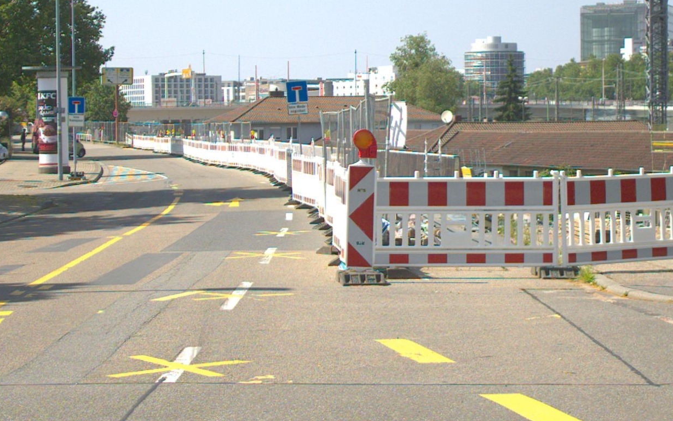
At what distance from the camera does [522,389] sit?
11059 mm

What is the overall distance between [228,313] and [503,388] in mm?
4937

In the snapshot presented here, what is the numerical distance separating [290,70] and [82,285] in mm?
33809

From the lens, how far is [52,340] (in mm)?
13863

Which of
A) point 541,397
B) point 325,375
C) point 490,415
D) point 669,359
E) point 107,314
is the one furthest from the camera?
point 107,314

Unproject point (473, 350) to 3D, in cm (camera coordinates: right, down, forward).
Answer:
(96, 97, 1313)

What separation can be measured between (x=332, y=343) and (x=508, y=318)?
2.29 metres

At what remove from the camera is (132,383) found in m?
11.4

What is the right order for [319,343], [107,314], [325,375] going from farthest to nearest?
[107,314]
[319,343]
[325,375]

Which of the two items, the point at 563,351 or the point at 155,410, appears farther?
the point at 563,351

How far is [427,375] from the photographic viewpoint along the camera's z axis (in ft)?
38.7

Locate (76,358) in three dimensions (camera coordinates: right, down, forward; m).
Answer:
(-1.78, 1.01, 12.87)

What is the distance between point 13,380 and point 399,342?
3116 millimetres

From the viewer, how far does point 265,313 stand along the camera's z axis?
51.9 feet

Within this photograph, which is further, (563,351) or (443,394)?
(563,351)

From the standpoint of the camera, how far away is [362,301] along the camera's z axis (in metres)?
17.0

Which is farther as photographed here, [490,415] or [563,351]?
[563,351]

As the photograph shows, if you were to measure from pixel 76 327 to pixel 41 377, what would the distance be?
309 cm

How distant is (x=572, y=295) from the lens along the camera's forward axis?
695 inches

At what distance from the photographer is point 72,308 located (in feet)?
54.0

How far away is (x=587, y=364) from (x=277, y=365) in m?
2.03

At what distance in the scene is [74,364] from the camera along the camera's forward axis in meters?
12.5

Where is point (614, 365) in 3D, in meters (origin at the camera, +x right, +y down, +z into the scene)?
(1.82, 1.01, 12.33)
